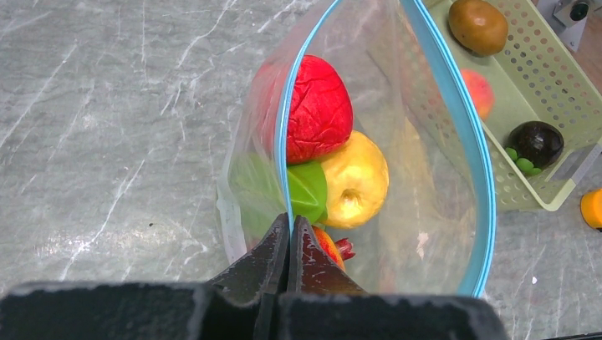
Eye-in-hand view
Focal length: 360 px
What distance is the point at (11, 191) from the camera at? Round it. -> 0.31 m
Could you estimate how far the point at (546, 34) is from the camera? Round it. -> 0.47 m
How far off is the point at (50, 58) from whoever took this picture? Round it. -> 0.34 m
